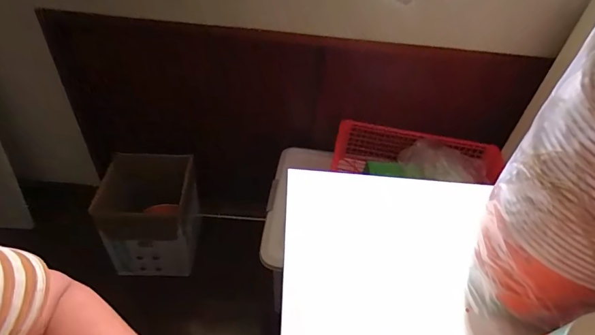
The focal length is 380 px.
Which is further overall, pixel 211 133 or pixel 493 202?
pixel 211 133

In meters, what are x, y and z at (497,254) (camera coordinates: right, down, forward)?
(0.229, 0.099, 0.434)

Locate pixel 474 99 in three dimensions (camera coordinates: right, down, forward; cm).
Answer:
(56.8, -21.8, 121.8)

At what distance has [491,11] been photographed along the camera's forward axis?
1175 mm

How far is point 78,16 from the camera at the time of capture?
760 mm

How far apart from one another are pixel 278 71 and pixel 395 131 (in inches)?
15.57

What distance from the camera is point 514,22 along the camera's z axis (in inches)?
47.10

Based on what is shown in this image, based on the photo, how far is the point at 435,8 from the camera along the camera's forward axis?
3.612ft

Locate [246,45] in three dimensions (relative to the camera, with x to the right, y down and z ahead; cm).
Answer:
(-13.0, -31.2, 96.8)

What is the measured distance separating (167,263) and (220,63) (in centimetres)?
64.4

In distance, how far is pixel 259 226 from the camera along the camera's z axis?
1448 millimetres

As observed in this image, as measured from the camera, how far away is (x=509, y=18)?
3.901ft

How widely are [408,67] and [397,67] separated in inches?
1.24

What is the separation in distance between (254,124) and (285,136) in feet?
0.421

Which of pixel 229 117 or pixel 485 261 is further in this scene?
pixel 229 117

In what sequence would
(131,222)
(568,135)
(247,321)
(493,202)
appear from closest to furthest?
(568,135) → (493,202) → (131,222) → (247,321)

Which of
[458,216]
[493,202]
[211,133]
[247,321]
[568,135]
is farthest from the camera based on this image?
[247,321]

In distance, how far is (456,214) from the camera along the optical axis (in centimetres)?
67.2

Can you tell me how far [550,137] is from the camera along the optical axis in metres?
0.362

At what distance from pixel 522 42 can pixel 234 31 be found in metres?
0.961

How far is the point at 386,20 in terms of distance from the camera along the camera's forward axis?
1.141m

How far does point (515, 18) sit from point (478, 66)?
24.3 cm
